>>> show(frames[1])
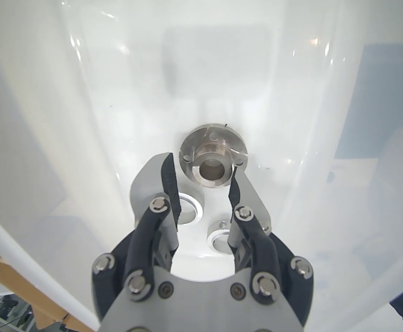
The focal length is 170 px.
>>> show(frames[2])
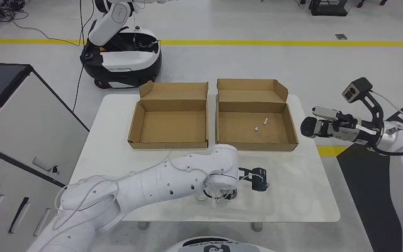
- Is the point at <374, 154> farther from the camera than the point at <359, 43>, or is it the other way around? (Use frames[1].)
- the point at <374, 154>
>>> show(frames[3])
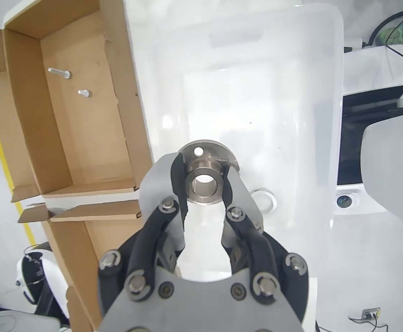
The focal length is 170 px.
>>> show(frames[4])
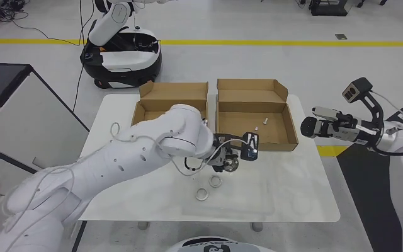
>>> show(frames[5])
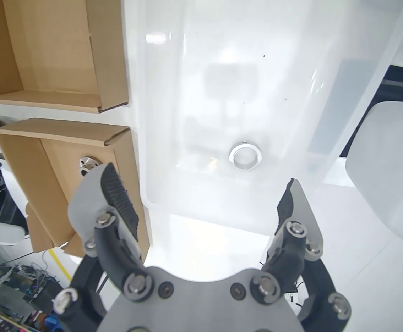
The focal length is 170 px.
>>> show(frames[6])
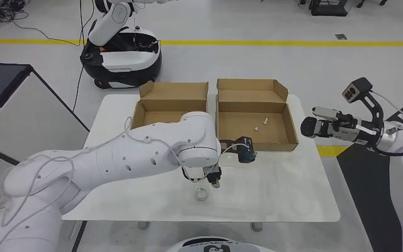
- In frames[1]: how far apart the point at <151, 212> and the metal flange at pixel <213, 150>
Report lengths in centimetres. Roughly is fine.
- 6 cm
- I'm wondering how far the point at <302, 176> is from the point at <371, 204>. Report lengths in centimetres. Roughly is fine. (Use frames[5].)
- 11 cm
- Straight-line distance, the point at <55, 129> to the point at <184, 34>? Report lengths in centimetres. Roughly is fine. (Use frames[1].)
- 14 cm
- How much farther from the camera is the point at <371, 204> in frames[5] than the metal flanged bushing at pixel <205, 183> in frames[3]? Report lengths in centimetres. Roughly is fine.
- 12 cm
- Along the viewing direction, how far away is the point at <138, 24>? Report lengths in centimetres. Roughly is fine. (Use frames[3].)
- 28 cm
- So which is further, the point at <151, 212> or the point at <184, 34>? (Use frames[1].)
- the point at <184, 34>
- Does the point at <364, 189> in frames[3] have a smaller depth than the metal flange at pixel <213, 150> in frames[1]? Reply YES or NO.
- NO
